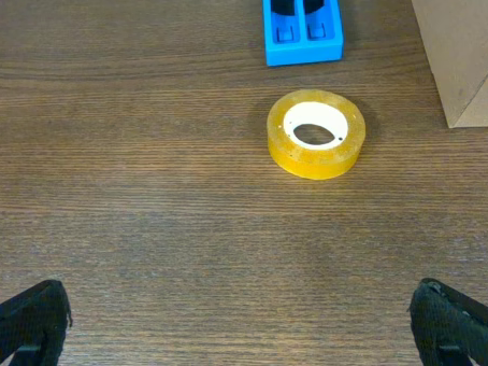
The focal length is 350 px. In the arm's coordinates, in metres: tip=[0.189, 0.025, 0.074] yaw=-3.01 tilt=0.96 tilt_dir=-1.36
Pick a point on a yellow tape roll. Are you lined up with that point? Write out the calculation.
Yellow tape roll: at (318, 108)
Where the gripper would land if lowered straight down: (261, 327)
Gap right in the image ~ 0.038 m
Gap up in the image ~ 0.120 m
Image right, in the arm's axes = (cos(yaw), sin(yaw)) = (cos(-3.01), sin(-3.01)) = (-0.991, -0.131)
Image up, in the arm's axes = (-sin(yaw), cos(yaw)) = (0.131, -0.991)
Move = gap right * image right + gap up * image up = 0.038 * (-0.991, -0.131) + 0.120 * (0.131, -0.991) = (-0.022, -0.124) m
Target = tip + move = (0.189, 0.025) + (-0.022, -0.124) = (0.167, -0.099) m
Distance to move = sqrt((-0.022)**2 + (-0.124)**2) = 0.126 m
Lined up (within 0.02 m)? 0.126 >= 0.02, so no
